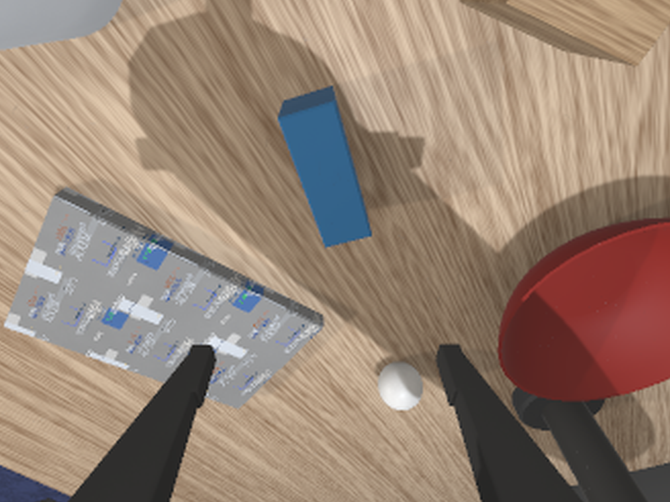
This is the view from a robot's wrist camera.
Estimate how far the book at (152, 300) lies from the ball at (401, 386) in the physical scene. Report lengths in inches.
8.9
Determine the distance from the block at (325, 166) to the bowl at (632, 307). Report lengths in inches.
12.2
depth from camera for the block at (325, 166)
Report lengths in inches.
7.7
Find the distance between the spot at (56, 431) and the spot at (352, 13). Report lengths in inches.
20.4
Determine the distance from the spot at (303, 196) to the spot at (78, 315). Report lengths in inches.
8.3
